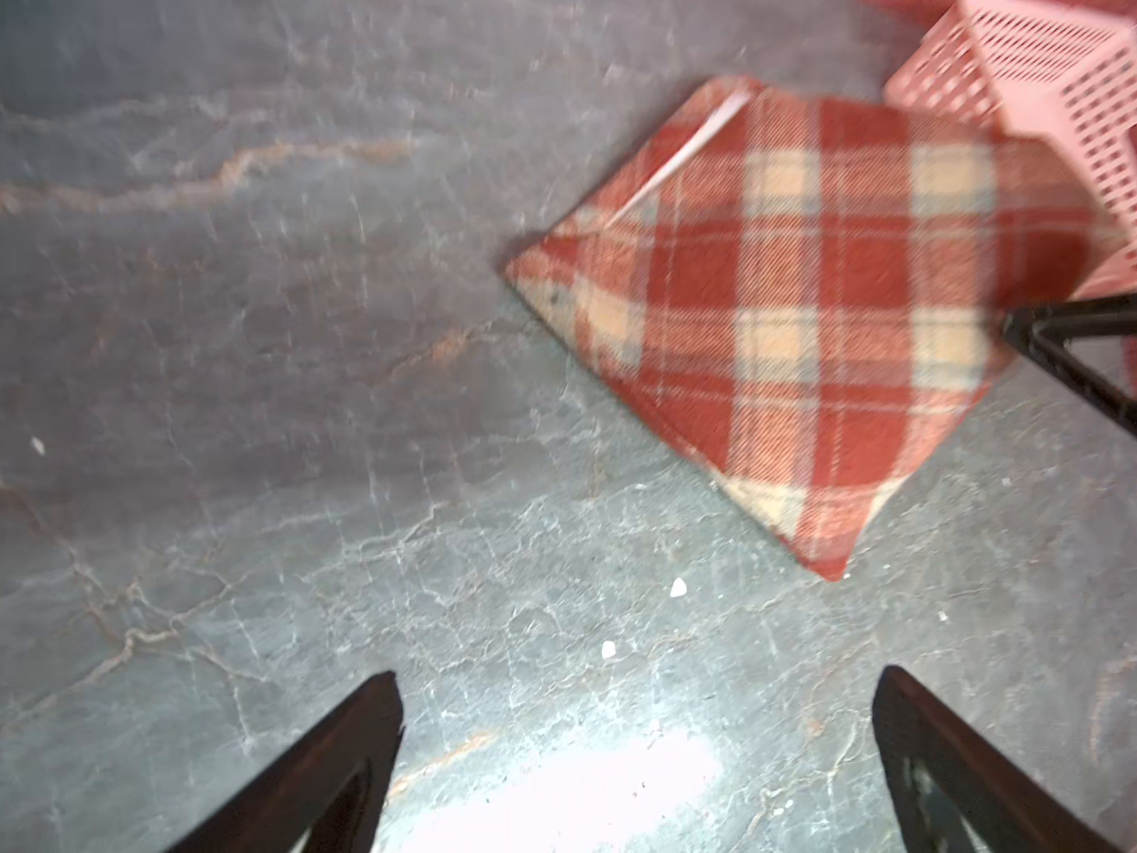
the plaid cloth at column 781, row 303 width, estimated	22.9 centimetres.
true distance the pink perforated basket at column 1047, row 69 to the plaid cloth at column 781, row 303	53.7 centimetres.
the pink perforated basket at column 1047, row 69 vs the plaid cloth at column 781, row 303 farther	The pink perforated basket.
